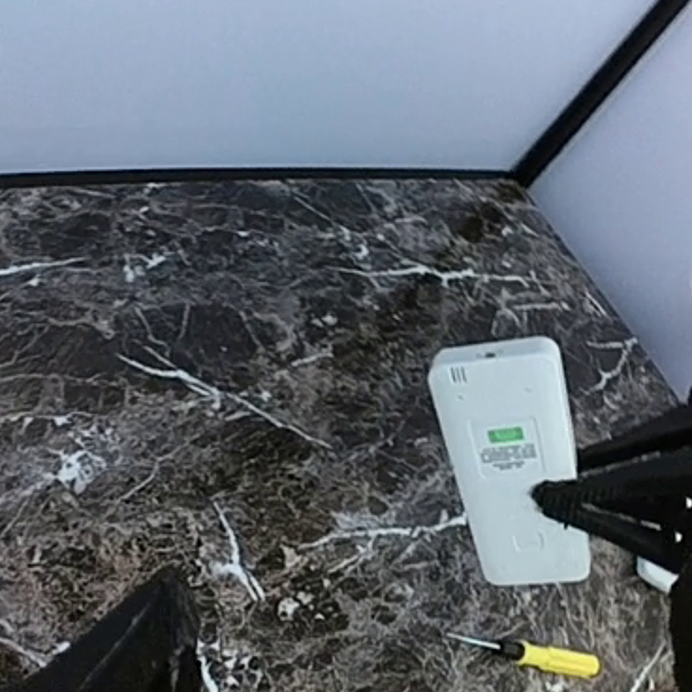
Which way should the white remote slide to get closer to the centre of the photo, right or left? left
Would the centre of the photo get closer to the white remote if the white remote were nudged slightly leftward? yes
